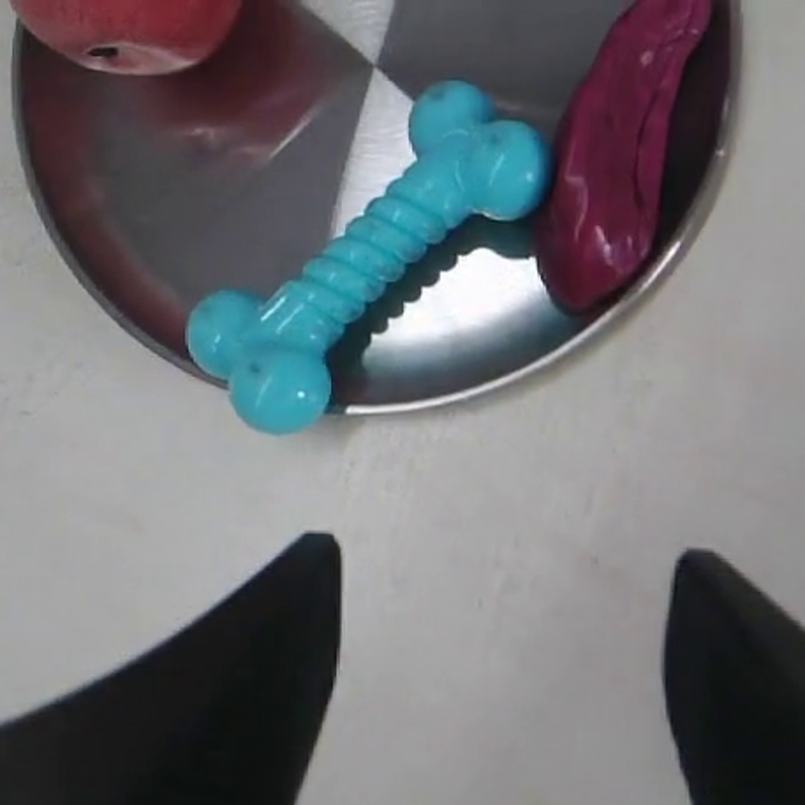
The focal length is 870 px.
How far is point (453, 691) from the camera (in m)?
0.297
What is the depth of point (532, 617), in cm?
29.9
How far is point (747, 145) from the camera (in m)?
0.314
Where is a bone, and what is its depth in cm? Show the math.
Location: (369, 256)
Edge pixels: (230, 388), (505, 120)
Apparent size = √((505 − 230)² + (388 − 120)²) = 384 px
Real size ≈ 12.4 cm
Distance = focal length × real size / apparent size = 870 × 12.4 / 384 = 28.1 cm
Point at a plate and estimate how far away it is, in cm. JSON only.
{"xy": [122, 231], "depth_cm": 31.8}
